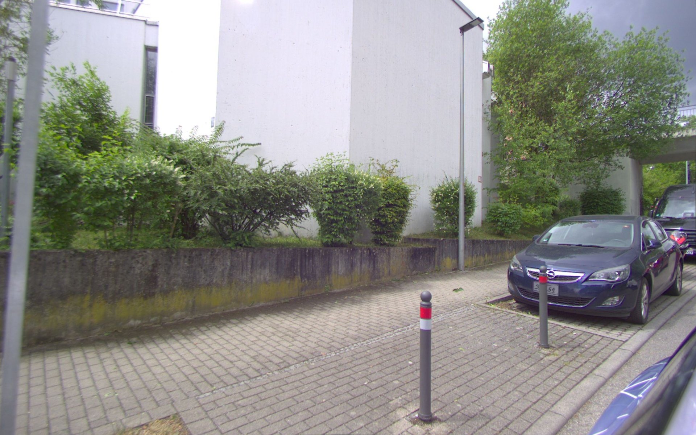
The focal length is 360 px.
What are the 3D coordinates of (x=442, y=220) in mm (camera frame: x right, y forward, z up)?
(2615, 9512, -181)

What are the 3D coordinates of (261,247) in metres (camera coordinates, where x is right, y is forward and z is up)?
(-1.28, 5.65, -0.52)

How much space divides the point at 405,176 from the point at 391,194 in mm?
614

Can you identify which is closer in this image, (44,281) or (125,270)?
(44,281)

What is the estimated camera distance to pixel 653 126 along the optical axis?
53.3ft

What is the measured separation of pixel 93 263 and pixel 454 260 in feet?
24.3

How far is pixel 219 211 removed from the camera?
493 cm

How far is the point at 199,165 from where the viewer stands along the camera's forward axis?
5872 mm

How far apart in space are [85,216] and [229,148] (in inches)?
147

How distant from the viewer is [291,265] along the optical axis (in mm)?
6028

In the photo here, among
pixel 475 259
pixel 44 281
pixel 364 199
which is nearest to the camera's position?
pixel 44 281

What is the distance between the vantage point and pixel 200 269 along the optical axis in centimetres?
499

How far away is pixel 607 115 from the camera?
14249 millimetres

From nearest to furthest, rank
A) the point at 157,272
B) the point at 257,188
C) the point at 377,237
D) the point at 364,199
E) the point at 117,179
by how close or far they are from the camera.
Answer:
the point at 117,179, the point at 157,272, the point at 257,188, the point at 364,199, the point at 377,237

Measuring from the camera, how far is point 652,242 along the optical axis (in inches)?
215

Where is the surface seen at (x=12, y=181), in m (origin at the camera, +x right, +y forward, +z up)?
(-3.52, 3.83, 0.33)

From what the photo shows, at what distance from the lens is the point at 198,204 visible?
497cm

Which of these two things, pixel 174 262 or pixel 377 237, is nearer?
pixel 174 262

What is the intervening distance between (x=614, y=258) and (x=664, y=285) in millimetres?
1333

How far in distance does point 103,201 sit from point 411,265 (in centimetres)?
610

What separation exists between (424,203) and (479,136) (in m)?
4.34

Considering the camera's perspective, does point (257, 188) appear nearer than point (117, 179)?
No

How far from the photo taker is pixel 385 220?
25.4 ft
